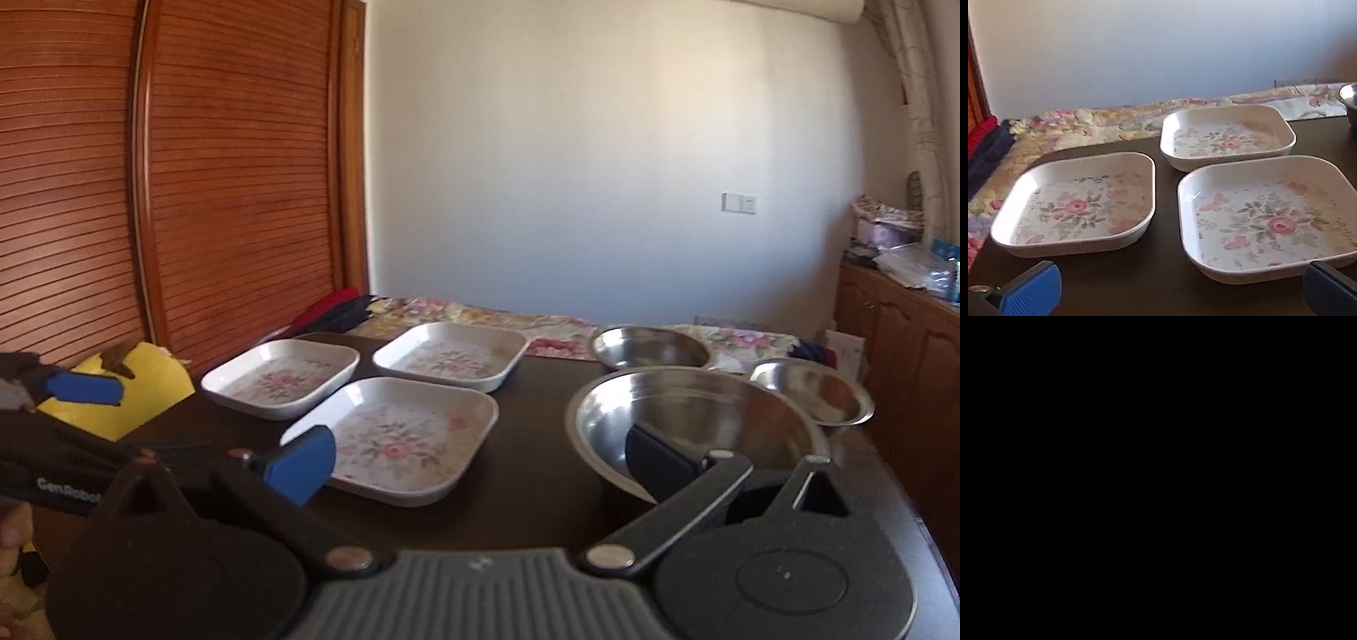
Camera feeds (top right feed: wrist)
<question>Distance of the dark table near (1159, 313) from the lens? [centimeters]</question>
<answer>22.6 centimeters, roughly.</answer>
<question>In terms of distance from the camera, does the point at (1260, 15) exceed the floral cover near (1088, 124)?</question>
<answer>yep</answer>
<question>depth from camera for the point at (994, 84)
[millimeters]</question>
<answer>Maybe 2123 millimeters.</answer>
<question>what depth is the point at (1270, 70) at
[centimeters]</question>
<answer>Maybe 208.5 centimeters.</answer>
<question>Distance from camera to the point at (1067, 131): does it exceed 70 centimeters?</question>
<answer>yep</answer>
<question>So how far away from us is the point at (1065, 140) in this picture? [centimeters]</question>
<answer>Maybe 117.8 centimeters.</answer>
